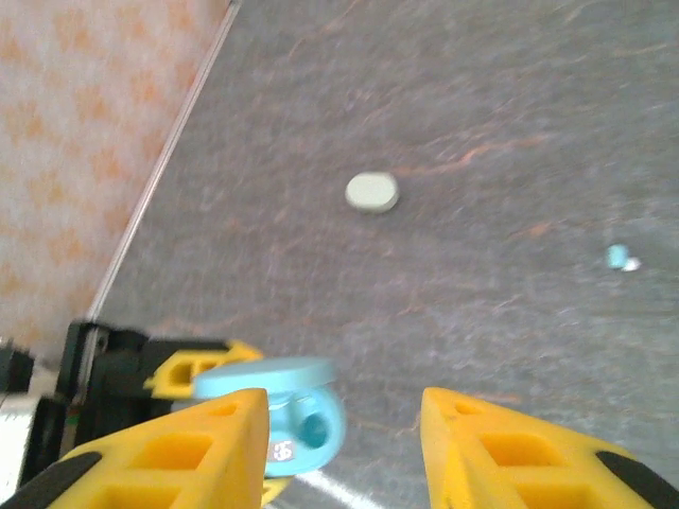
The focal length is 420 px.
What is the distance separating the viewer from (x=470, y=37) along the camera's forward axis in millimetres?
511

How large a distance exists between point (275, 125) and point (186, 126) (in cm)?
17.0

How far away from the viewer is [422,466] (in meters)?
0.399

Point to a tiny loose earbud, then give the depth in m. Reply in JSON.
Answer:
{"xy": [617, 257], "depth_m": 0.377}

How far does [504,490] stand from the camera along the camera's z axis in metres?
0.055

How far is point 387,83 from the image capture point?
538mm

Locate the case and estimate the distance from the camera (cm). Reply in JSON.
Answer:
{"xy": [281, 408], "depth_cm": 18.7}

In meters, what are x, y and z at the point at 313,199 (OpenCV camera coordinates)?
(-0.039, -0.065, 0.530)

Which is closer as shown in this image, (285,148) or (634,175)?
(634,175)

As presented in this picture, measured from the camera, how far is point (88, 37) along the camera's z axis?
1.933 feet

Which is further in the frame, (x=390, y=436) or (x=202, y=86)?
(x=202, y=86)

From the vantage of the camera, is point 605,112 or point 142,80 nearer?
point 605,112

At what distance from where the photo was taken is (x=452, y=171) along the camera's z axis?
471mm

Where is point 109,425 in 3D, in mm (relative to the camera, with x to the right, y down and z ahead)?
(-105, 79, 185)

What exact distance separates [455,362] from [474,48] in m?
0.374

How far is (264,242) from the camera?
54.0 centimetres

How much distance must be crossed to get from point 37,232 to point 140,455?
0.678 m

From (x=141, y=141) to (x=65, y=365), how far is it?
60.8cm

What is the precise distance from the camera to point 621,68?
1.420 feet
